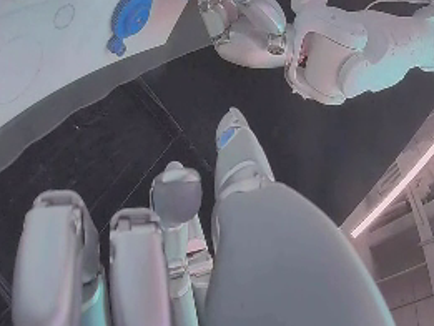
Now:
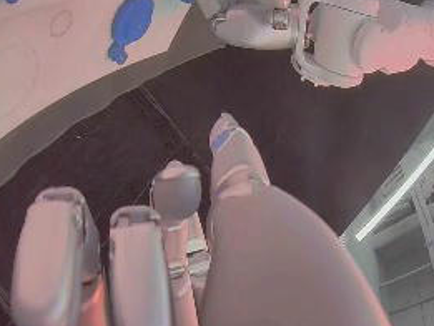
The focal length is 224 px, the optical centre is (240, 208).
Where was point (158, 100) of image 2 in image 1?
[156, 92]
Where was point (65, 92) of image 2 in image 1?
[67, 81]
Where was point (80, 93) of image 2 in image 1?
[81, 83]
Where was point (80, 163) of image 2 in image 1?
[78, 153]
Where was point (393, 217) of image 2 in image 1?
[389, 215]
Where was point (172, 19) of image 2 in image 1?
[169, 13]
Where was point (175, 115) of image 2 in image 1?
[173, 108]
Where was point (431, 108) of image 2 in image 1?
[428, 109]
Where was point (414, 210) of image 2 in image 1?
[410, 209]
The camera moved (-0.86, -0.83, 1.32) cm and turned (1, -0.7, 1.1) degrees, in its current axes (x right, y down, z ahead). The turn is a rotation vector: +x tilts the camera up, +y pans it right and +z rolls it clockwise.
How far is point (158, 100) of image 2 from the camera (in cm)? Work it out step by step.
Same point in image 1: (156, 92)
Lens distortion: too large to triangulate
Depth: about 77.4 cm
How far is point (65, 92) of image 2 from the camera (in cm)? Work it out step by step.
Same point in image 1: (67, 81)
Lens distortion: too large to triangulate
Depth: about 20.3 cm
